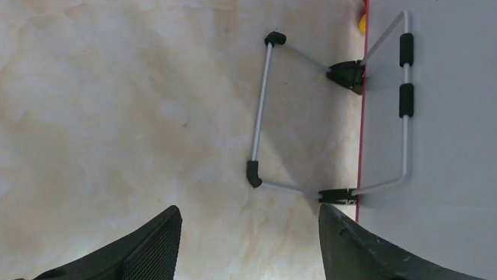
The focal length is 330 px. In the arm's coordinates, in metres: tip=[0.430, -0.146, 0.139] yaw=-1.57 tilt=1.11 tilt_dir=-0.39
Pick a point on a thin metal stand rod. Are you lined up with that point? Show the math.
Thin metal stand rod: at (268, 56)
Going straight down, the gripper lands at: (151, 210)
Offset right in the picture ≈ 0.111 m
Offset up in the picture ≈ 0.151 m
Picture right, in the arm's axes = (cos(yaw), sin(yaw)) = (cos(-1.57), sin(-1.57)) = (0.001, -1.000)
Picture up, in the arm's axes = (-sin(yaw), cos(yaw)) = (1.000, 0.001)
Move = offset right * picture right + offset up * picture up = 0.111 * (0.001, -1.000) + 0.151 * (1.000, 0.001) = (0.151, -0.111) m
Goal = tip + move = (0.430, -0.146) + (0.151, -0.111) = (0.581, -0.257) m
Length of the move = sqrt(0.151^2 + (-0.111)^2) = 0.187 m
Lined up (within 0.02 m)? 0.187 >= 0.02, so no
